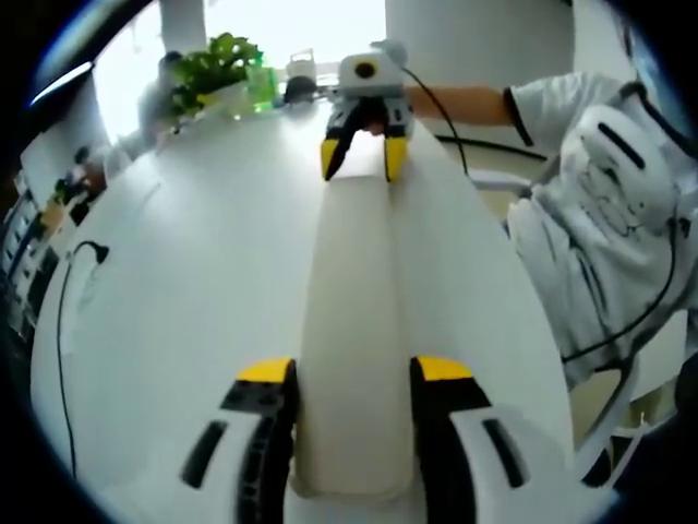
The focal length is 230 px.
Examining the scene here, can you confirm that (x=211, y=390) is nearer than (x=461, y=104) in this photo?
Yes

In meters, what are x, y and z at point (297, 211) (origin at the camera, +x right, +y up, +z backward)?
(-0.061, 0.051, -0.229)

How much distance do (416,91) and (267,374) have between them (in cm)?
40.9

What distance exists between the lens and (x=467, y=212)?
21.9 centimetres

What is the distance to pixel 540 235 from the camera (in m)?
0.215

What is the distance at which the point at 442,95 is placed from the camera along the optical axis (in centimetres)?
28.6

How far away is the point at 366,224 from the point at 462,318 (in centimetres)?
9.7

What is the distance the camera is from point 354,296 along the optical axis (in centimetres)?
12.4

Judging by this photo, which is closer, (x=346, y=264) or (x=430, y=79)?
(x=346, y=264)

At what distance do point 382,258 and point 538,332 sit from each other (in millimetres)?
141

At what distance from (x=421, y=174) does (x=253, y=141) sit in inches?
13.77

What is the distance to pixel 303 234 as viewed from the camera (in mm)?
207

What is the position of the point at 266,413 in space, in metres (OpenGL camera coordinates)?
(-0.032, -0.054, -0.063)

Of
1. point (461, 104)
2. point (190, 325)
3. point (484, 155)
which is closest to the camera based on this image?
point (190, 325)

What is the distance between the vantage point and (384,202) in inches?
7.04

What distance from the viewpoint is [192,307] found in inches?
6.27

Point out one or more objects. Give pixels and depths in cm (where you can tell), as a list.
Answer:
- white table (196, 272): 18.3 cm
- long cream cutlery case (356, 284): 12.9 cm
- white shirt (611, 217)
- black cable (61, 297)
- green plant (212, 67)

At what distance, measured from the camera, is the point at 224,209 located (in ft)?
0.801
